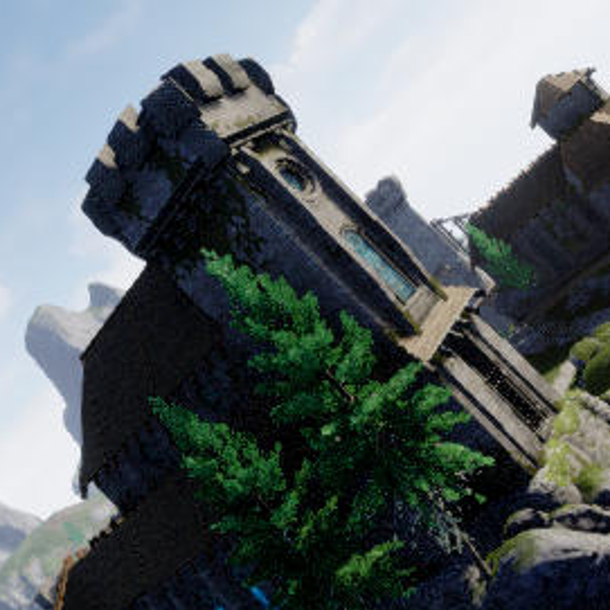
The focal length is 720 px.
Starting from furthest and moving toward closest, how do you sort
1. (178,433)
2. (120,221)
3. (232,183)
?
(120,221), (232,183), (178,433)

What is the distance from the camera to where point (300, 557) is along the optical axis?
2471cm

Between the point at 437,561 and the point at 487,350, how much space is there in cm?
871

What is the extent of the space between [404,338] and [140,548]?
17.9 meters

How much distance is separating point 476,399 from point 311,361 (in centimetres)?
868

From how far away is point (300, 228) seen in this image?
2819cm

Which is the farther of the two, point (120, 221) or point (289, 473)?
point (120, 221)

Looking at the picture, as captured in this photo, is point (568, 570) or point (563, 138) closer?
point (568, 570)

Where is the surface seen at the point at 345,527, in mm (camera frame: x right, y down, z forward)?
(1285, 7686, 25770)

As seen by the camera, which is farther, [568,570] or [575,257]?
[575,257]

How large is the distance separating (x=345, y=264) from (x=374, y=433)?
8.58 m

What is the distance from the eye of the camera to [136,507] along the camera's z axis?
1427 inches

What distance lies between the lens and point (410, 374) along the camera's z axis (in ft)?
69.6

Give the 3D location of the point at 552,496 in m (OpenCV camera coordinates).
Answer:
(8.41, 6.54, 26.38)

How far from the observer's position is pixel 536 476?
2722 centimetres

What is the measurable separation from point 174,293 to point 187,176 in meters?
7.45

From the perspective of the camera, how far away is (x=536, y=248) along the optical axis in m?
67.2

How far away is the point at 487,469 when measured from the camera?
1097 inches

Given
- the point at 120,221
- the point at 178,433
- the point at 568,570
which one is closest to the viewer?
the point at 568,570

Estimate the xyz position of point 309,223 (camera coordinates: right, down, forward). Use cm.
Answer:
(8, -322, 2814)

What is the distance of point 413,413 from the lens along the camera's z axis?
21.5 metres

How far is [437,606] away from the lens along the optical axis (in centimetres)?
2692

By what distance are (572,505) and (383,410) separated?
8039 mm
